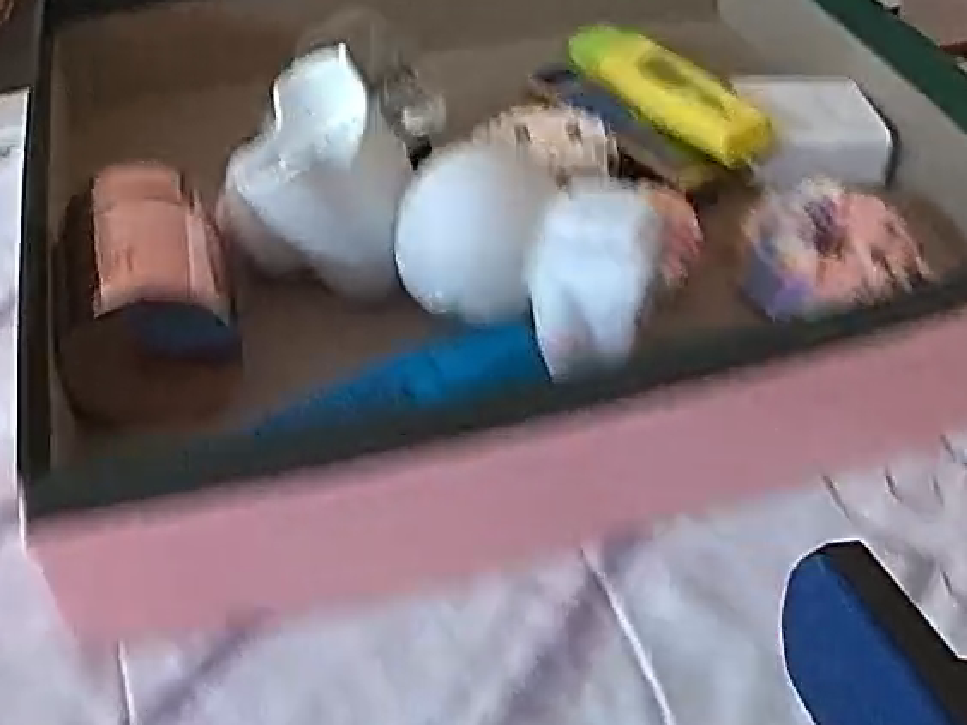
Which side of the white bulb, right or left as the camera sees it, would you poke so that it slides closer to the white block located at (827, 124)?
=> left
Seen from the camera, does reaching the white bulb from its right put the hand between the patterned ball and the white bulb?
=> yes
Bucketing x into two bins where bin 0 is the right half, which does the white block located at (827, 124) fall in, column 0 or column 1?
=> column 0
